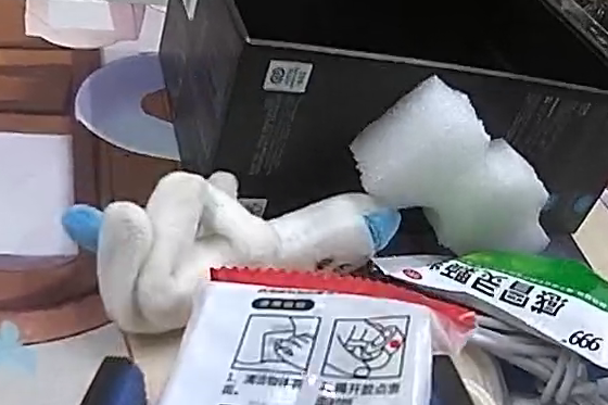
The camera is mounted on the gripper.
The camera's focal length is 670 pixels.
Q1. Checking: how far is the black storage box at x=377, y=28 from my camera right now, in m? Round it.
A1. 0.31 metres

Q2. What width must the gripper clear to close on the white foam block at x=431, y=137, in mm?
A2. 27 millimetres

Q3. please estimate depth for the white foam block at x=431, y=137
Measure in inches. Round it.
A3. 8 inches

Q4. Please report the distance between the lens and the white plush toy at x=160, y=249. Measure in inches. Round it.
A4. 7 inches

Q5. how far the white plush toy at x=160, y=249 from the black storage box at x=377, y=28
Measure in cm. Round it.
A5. 18 centimetres

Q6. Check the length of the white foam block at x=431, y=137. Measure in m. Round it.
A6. 0.04 metres

